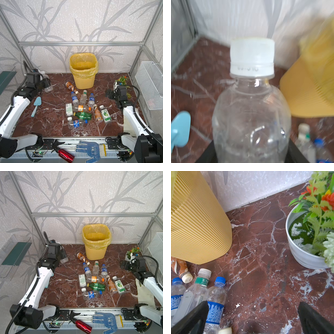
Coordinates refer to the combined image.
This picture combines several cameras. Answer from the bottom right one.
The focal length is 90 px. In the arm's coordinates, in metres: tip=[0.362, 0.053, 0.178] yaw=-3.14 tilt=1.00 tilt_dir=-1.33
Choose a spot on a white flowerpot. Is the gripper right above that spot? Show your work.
White flowerpot: at (301, 255)
Going straight down, the gripper lands at: (274, 305)
Offset right in the picture ≈ 0.071 m
Offset up in the picture ≈ 0.075 m
Picture right, in the arm's axes = (cos(yaw), sin(yaw)) = (cos(-3.14), sin(-3.14)) = (-1.000, -0.002)
Picture up, in the arm's axes = (-sin(yaw), cos(yaw)) = (0.002, -1.000)
Move = offset right × picture right + offset up × picture up = 0.071 × (-1.000, -0.002) + 0.075 × (0.002, -1.000) = (-0.071, -0.075) m
Target = tip + move = (0.362, 0.053) + (-0.071, -0.075) = (0.291, -0.022) m
Distance to move = √((-0.071)² + (-0.075)²) = 0.103 m
Lined up (within 0.02 m)? 0.103 ≥ 0.02, so no
